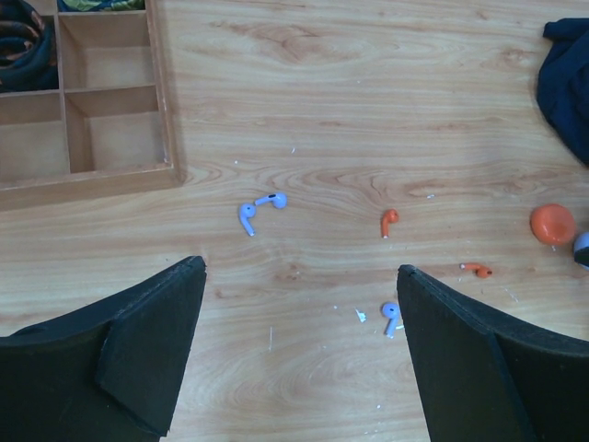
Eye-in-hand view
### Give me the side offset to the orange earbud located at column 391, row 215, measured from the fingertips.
10 cm right.

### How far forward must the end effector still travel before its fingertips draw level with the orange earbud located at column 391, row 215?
18 cm.

